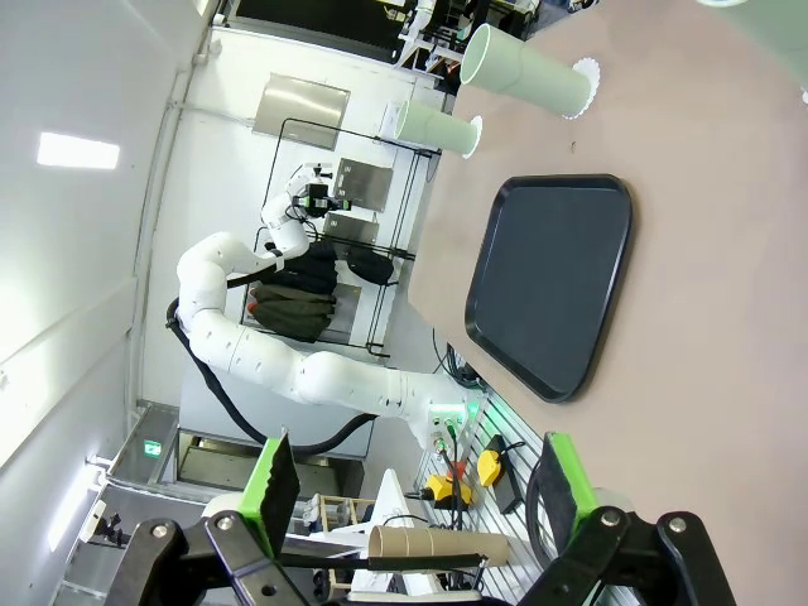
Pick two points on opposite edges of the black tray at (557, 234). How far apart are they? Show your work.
Physical size ≈ 26.3 cm
Edge pixels: (518, 377), (574, 176)
Size in pixels = √((574 - 518)² + (377 - 176)²) = 209 px
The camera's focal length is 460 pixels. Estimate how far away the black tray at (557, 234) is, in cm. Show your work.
Depth = focal length · physical size / size in pixels = 460 · 26.3 / 209 = 57.9 cm
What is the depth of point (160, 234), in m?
3.98
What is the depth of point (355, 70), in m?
4.01
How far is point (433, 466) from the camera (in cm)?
111.3
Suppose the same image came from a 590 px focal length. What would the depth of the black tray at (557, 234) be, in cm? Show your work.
Depth = focal length · physical size / size in pixels = 590 · 26.3 / 209 = 74.2 cm
